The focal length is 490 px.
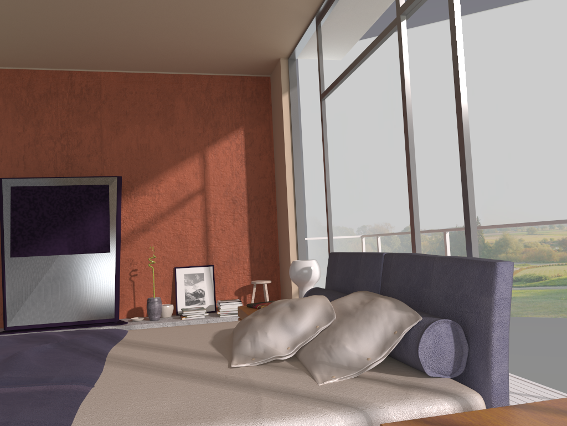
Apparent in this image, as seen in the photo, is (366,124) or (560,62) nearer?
(560,62)

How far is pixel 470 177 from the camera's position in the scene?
2.45 metres

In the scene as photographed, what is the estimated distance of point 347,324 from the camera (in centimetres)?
183

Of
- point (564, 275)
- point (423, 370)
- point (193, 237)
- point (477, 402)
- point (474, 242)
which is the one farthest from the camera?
point (564, 275)

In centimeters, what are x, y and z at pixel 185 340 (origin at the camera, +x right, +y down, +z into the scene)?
(-49, 64, 246)

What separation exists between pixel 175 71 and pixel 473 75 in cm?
1797

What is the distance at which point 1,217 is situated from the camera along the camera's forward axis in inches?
198

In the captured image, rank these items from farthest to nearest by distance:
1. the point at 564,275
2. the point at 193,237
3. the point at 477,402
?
1. the point at 564,275
2. the point at 193,237
3. the point at 477,402

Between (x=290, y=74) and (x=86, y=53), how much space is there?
87.6 inches

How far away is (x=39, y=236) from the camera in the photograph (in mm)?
5069

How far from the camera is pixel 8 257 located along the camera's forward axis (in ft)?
16.3

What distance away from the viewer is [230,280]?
5.91 meters

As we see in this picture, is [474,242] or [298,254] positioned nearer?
[474,242]

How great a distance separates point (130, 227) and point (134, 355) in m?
3.73

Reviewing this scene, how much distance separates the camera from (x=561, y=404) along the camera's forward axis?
4.27 feet

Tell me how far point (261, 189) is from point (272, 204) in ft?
0.74

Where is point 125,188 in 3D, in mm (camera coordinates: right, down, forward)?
(-1833, -287, 5714)

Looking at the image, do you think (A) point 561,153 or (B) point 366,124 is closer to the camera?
(A) point 561,153

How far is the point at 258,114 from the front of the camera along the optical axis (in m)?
6.14

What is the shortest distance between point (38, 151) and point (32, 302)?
1.70 metres

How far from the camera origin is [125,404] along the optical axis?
4.81 feet

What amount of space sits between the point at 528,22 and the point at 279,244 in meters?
18.9

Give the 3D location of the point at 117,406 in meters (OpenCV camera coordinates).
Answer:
(-0.49, 0.57, 1.45)
